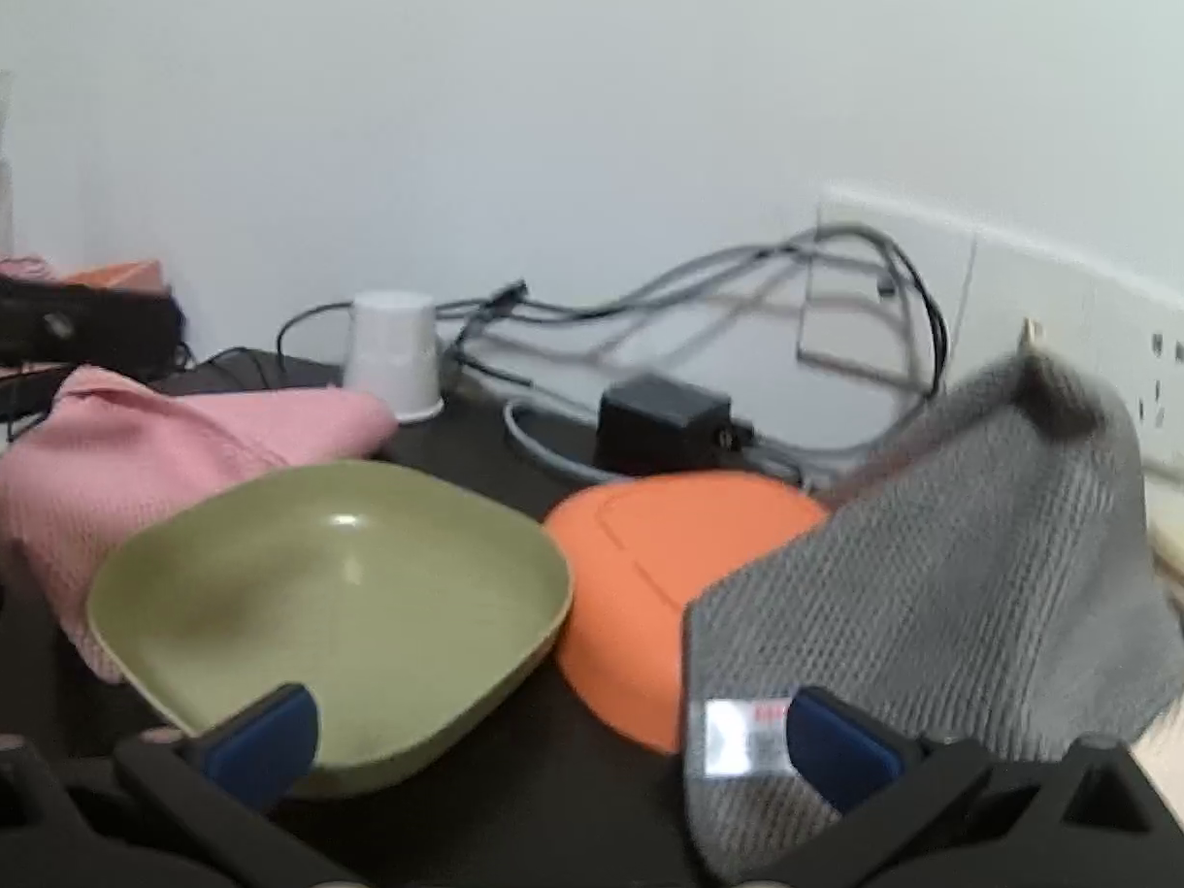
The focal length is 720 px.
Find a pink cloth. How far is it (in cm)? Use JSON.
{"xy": [117, 458], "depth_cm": 27.1}
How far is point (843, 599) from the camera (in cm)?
20.7
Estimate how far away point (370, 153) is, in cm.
44.6
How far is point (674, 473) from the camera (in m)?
0.374
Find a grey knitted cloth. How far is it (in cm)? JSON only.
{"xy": [975, 589], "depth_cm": 18.6}
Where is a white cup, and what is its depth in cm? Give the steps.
Pixel: (393, 344)
Edges: (346, 360), (438, 353)
Size in pixels = √((438 − 346)² + (360 − 353)²) = 92 px
Real size ≈ 5.4 cm
Depth = focal length × real size ÷ size in pixels = 720 × 5.4 ÷ 92 = 42.3 cm
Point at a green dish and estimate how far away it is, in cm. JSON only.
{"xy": [387, 589], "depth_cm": 26.2}
